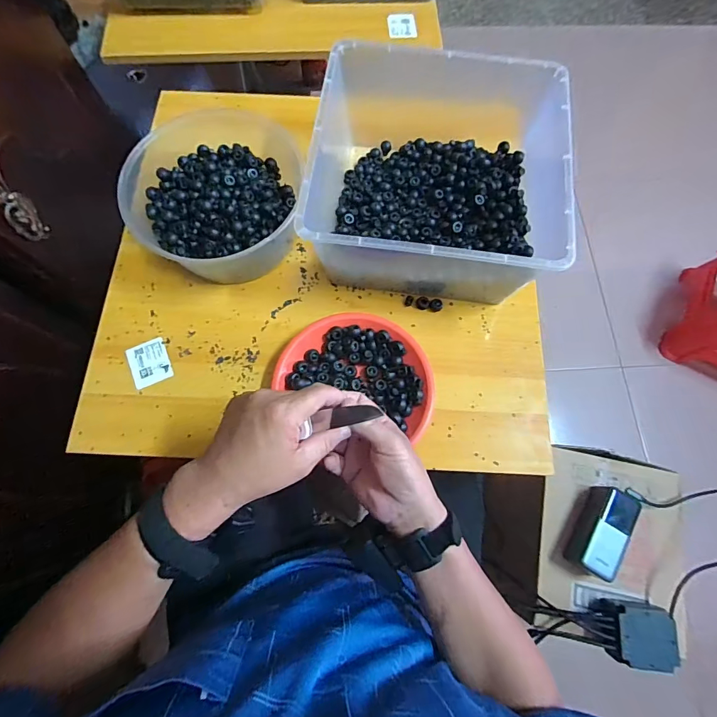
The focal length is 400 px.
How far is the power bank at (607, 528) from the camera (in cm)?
64.0
